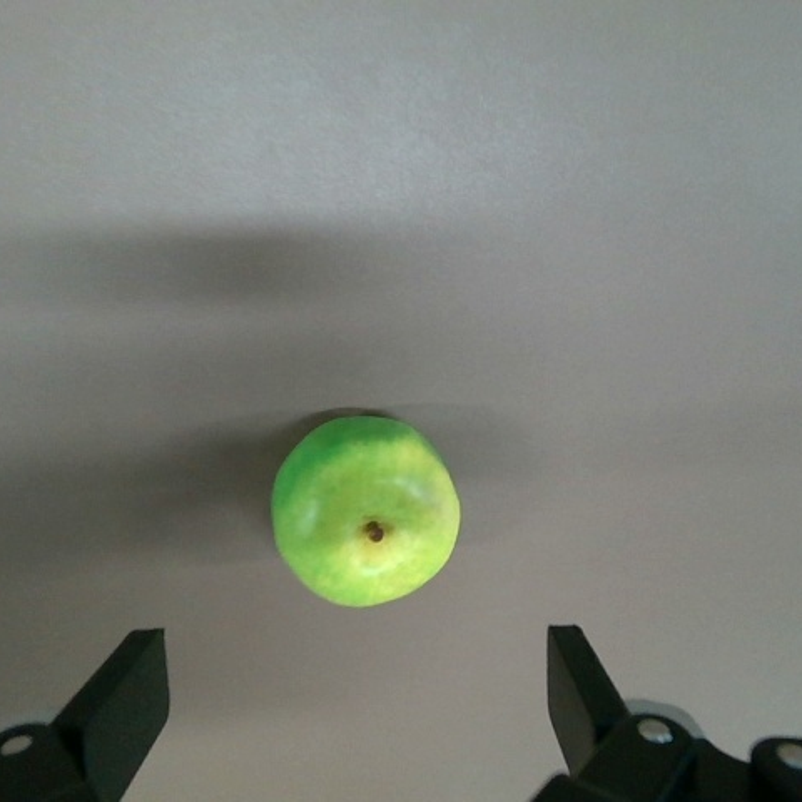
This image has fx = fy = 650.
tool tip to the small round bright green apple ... 9.7 cm
